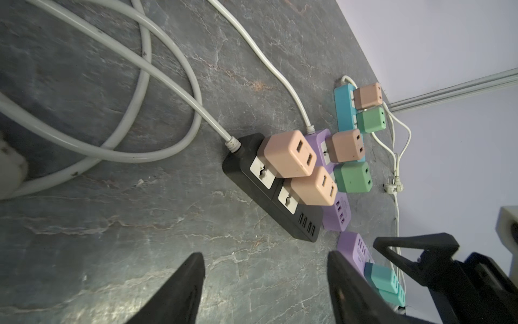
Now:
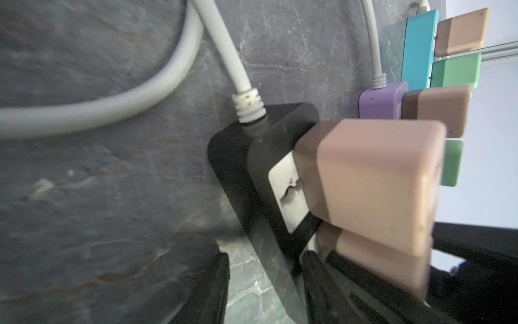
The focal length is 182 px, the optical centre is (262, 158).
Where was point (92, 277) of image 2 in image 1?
[152, 224]
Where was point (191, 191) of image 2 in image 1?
[195, 190]
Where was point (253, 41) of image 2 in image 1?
[224, 119]
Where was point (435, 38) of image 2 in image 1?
[353, 99]
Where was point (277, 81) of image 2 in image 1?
[238, 136]
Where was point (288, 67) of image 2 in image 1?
[244, 129]
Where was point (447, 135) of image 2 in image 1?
[353, 158]
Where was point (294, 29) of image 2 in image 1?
[247, 110]
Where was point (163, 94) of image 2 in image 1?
[184, 146]
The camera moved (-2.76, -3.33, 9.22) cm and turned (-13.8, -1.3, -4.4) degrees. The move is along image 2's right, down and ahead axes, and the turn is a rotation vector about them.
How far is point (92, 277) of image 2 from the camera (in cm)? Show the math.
Same point in image 1: (152, 224)
Lens distortion: small, but non-square pixels can throw off triangulation
Depth by eye ≈ 6.4 cm
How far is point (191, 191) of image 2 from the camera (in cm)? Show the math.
Same point in image 1: (195, 190)
Lens distortion: small
Without the rotation = (195, 190) rotated by (13.8, 1.3, 4.4) degrees = (200, 141)
Parallax in y = 141 - 191 = -50 px
Pixels from centre = 141 - 158 = -17 px
Depth = (focal length · move down - pixels from centre · move ahead) / parallax = (182 · (-3.33) - (-17) · 9.22) / (-50) = (-606.06 - (-156.74)) / (-50) = -449.32 / (-50) = 9.0 cm
